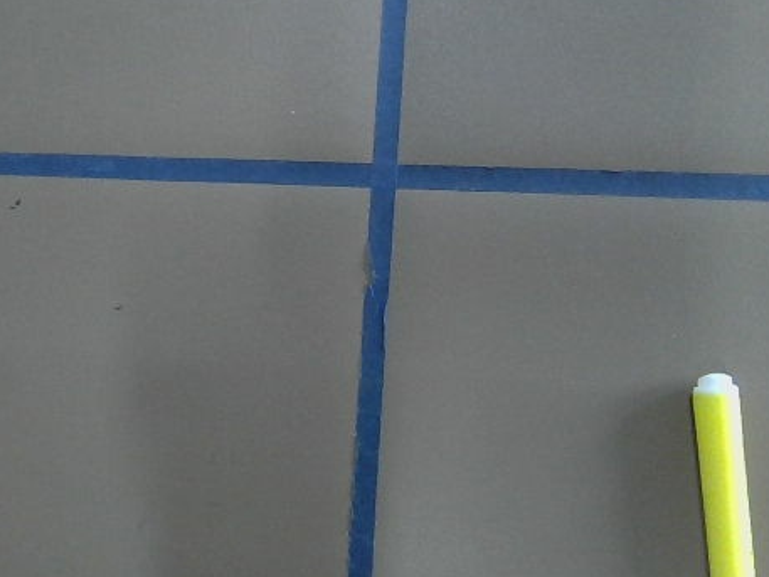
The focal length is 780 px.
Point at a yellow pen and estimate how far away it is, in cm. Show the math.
Location: (717, 416)
Endpoints: (708, 534), (750, 530)
Span in pixels = √((750 - 708)² + (534 - 530)²) = 42 px
Physical span ≈ 1.5 cm
Depth = focal length · physical span / span in pixels = 780 · 1.5 / 42 = 27.9 cm
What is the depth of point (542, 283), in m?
0.312
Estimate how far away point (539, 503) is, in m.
0.309
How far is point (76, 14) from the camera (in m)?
0.341
